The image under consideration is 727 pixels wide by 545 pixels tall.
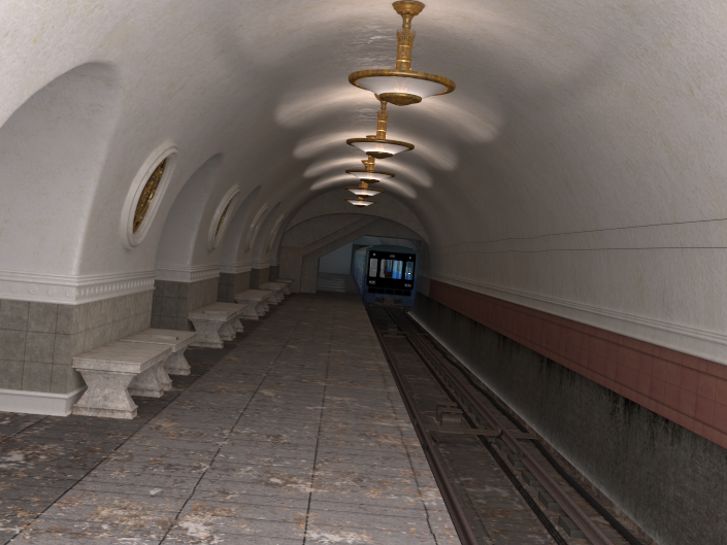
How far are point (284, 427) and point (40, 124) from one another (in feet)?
11.2

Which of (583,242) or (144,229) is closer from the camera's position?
(144,229)

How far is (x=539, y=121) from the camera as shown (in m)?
10.9

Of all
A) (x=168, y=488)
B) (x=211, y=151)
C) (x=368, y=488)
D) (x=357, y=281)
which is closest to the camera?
(x=168, y=488)

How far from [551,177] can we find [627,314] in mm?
2684

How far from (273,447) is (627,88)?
433cm

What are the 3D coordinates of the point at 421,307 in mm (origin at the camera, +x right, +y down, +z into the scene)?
(2351, 1420, 37368)

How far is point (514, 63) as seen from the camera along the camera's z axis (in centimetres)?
954

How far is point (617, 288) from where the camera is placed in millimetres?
10805

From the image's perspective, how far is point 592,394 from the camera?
39.3 ft

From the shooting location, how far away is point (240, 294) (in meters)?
20.6

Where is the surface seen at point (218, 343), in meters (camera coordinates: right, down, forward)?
(-2.24, 1.09, 14.13)

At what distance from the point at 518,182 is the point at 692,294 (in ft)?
20.1

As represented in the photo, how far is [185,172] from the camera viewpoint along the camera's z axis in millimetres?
11190

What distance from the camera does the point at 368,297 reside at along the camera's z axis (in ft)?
122

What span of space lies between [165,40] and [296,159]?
1193cm

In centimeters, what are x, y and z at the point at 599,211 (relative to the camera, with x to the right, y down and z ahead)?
(282, -73, 1093)

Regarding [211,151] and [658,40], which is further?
[211,151]

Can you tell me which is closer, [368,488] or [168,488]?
[168,488]

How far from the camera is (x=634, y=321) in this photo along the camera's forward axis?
10.1m

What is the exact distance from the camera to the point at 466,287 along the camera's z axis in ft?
77.4

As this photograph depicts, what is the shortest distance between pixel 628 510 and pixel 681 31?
581 centimetres

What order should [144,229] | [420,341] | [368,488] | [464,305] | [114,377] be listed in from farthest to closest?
[420,341]
[464,305]
[144,229]
[114,377]
[368,488]
